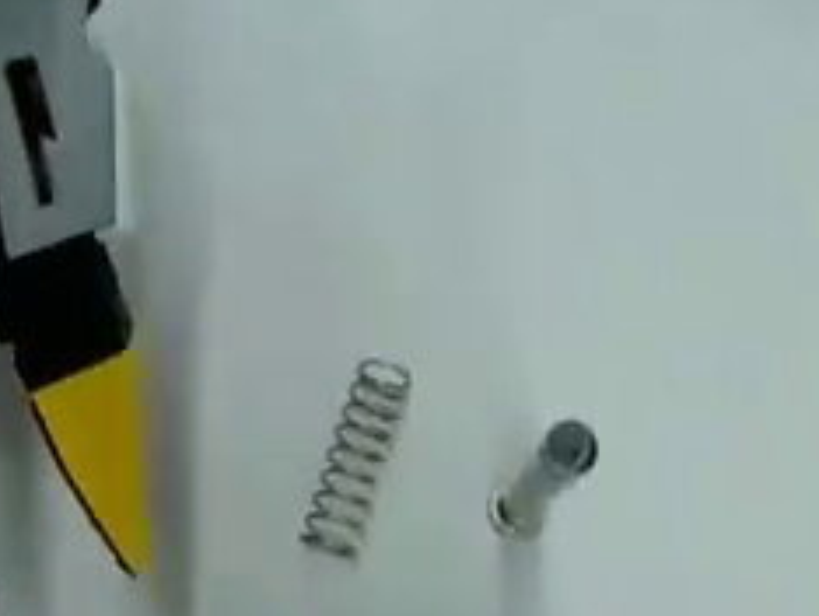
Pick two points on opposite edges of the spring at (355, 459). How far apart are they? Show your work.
Physical size ≈ 5.8 cm
Edge pixels: (326, 554), (387, 361)
Size in the image = sqrt((387 - 326)^2 + (554 - 361)^2) = 202 px
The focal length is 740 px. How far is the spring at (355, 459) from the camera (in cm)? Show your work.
Distance from the camera = focal length * physical size / size in the image = 740 * 5.8 / 202 = 21.2 cm
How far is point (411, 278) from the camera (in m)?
0.23
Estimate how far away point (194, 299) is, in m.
0.21
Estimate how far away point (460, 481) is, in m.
0.20
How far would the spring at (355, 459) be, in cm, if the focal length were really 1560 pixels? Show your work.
Distance from the camera = focal length * physical size / size in the image = 1560 * 5.8 / 202 = 44.8 cm
